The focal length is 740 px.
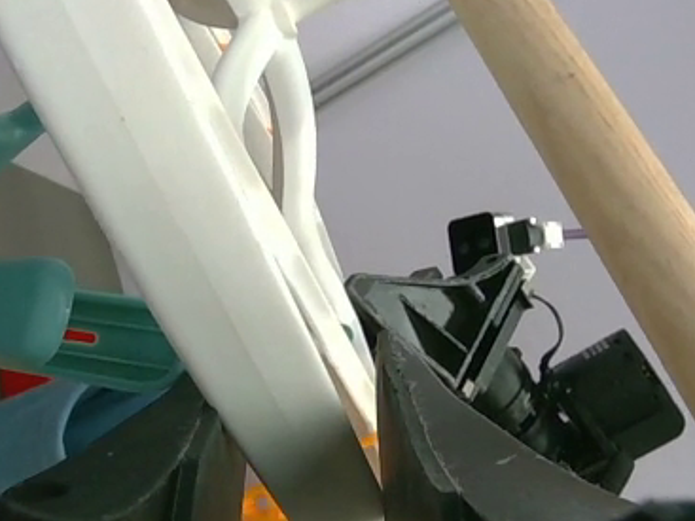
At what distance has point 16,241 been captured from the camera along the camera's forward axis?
0.866 meters

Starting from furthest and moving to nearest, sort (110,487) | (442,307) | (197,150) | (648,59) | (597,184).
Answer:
(648,59)
(442,307)
(597,184)
(197,150)
(110,487)

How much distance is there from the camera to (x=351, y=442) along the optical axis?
11.8 centimetres

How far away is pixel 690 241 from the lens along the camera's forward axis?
0.203 metres

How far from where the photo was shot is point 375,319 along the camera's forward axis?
386 mm

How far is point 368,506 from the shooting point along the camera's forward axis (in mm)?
124

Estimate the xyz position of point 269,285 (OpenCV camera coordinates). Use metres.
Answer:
(-0.011, 0.003, 0.104)

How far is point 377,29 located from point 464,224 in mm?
593

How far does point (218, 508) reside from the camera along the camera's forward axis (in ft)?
0.311

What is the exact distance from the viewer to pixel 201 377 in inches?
4.17

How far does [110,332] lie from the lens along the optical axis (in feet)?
0.559

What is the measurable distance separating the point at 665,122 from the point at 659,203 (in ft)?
2.507

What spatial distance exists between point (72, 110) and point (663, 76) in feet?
3.109

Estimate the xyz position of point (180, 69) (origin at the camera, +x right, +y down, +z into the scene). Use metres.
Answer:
(-0.022, -0.025, 0.094)

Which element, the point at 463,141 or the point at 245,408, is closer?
the point at 245,408

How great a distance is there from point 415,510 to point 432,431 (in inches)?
0.50

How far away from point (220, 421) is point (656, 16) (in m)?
0.987

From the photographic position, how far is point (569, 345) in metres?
0.850

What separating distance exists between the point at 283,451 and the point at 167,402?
0.020m

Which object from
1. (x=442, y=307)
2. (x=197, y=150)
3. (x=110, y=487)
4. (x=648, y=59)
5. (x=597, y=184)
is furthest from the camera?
(x=648, y=59)

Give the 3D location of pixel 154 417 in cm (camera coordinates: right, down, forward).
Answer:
(-2.6, 2.1, 9.9)

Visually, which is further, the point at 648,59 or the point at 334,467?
the point at 648,59

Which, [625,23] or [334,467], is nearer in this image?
[334,467]
